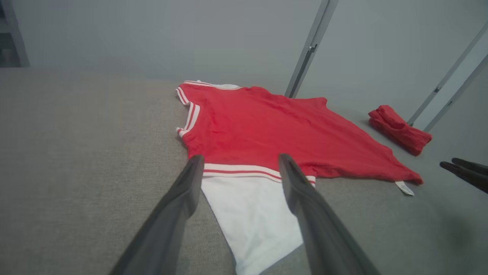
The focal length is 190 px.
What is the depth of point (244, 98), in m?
0.424
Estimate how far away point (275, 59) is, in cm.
78.5
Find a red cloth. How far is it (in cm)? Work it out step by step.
Location: (387, 121)
Edge pixels: (391, 138), (404, 120)
Apparent span = sqrt((404 - 391)^2 + (138 - 120)^2) = 22 px
Real span: about 5.1 cm
Depth = focal length * real span / apparent span = 190 * 5.1 / 22 = 44.0 cm
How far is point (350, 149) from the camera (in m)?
0.354
